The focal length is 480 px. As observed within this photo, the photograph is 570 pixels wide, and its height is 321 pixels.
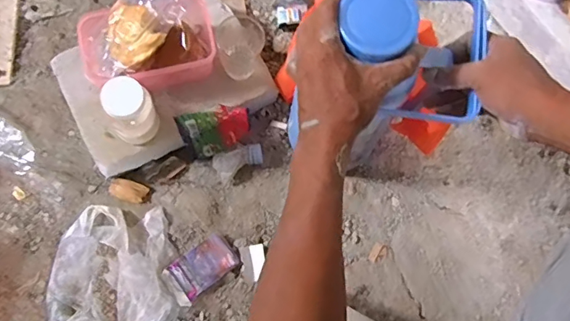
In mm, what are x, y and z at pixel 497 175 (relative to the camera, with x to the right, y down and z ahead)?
(333, 23, 776)

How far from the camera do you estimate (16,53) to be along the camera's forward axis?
79.5 centimetres

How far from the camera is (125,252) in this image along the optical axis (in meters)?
0.68

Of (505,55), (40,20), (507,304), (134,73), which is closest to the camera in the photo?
(505,55)

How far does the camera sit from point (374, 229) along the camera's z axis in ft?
2.46

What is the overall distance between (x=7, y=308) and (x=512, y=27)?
0.89 metres

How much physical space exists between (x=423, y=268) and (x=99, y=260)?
1.620 feet

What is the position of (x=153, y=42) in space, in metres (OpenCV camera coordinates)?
(-0.176, -0.156, 0.625)

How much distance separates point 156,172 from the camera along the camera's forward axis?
2.503ft

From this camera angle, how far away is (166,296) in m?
0.70

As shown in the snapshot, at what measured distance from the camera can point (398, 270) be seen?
2.412 ft

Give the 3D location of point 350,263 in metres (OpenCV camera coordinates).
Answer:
(0.099, 0.158, 0.736)

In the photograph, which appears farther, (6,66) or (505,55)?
(6,66)

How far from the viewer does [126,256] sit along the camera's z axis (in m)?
0.68

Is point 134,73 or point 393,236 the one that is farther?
point 393,236

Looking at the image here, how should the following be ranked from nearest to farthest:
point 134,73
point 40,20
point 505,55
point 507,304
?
point 505,55 < point 134,73 < point 507,304 < point 40,20

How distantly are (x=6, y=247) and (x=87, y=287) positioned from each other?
0.487 ft

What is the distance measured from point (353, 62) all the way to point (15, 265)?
604 millimetres

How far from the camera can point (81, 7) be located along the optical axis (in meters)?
0.82

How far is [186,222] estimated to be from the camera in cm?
74.2

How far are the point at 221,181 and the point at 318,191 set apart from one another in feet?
1.26

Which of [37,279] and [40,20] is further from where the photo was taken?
[40,20]

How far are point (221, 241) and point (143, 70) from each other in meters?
0.28
